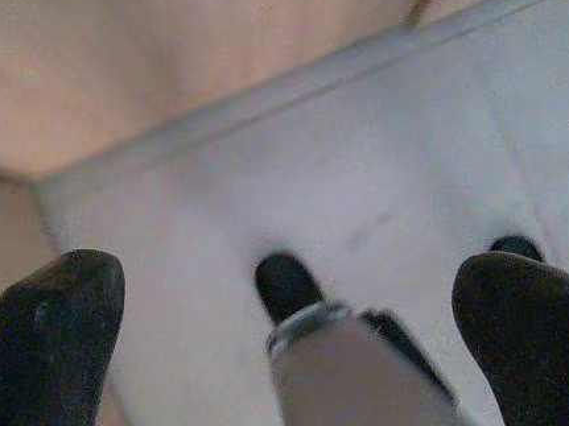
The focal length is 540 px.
If I'm looking through this camera, how far away is the spot at pixel (284, 242)? Answer: 65.9 cm
is the spot at pixel (479, 265) closer than 4 cm to the camera Answer: no
Please report the distance between the lens and the spot at pixel (429, 71). Answer: 66.3 cm
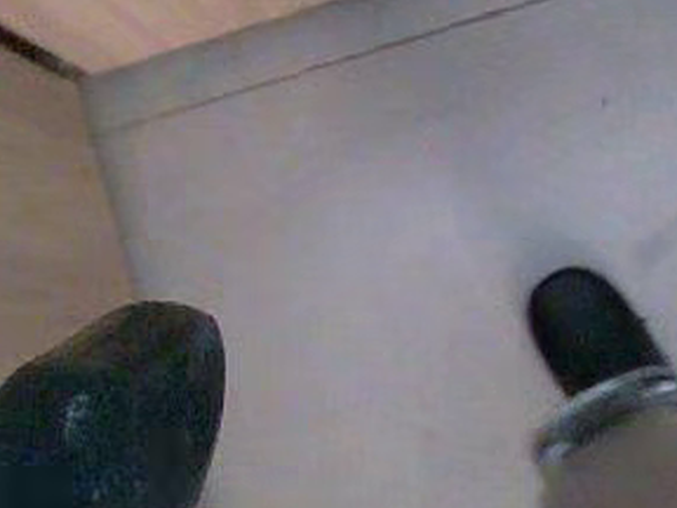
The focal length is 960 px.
If I'm looking through this camera, how far away is the spot at pixel (334, 363)? Answer: 65.8 cm
is the spot at pixel (445, 368) closer than 30 cm to the camera Answer: no
Please report the distance between the lens and the spot at pixel (3, 255). Answer: 49.0 cm
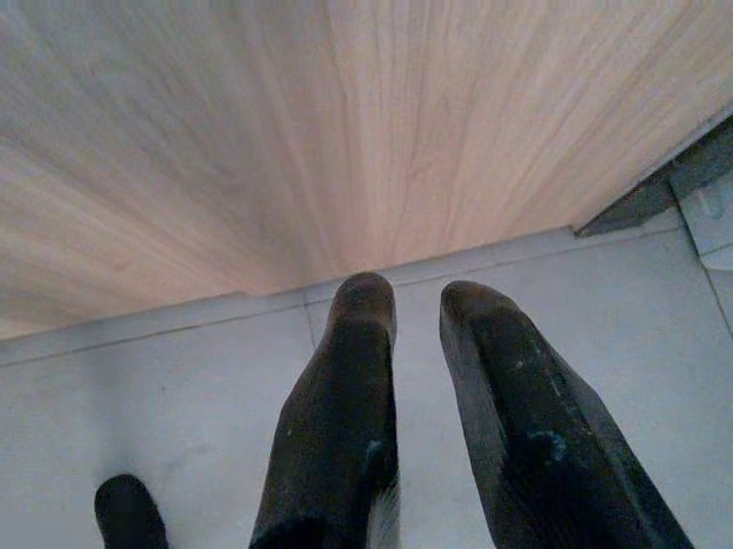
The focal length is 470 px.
If I'm looking through this camera, how far away is the spot at pixel (48, 374)? Answer: 65.7 cm
is the spot at pixel (583, 253) closer than 40 cm to the camera Answer: no
Please report the distance between the lens and the spot at pixel (195, 430). Answer: 64.2 cm
